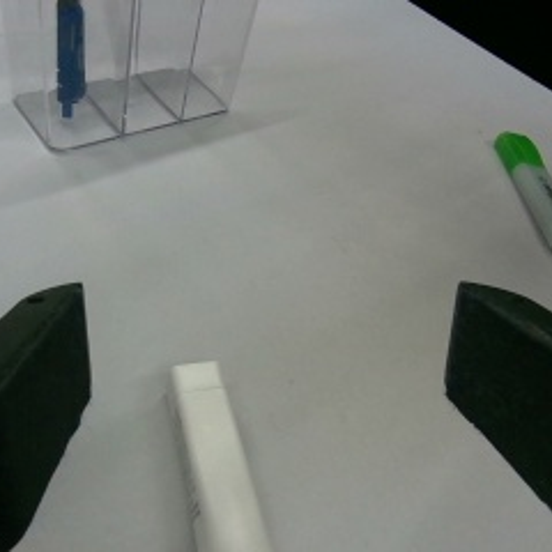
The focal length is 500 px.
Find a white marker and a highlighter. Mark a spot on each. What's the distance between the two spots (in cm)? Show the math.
White marker: at (215, 458), depth ≈ 16.8 cm
Highlighter: at (543, 210), depth ≈ 32.6 cm
Difference across the image ≈ 23.6 cm
Depth difference = 32.6 - 16.8 = 15.8 cm
Total distance = √(difference across the image² + depth difference²) = √(23.6² + 15.8²) = 28.4 cm
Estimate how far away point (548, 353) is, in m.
0.073
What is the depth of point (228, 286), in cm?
24.3
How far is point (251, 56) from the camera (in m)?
0.397
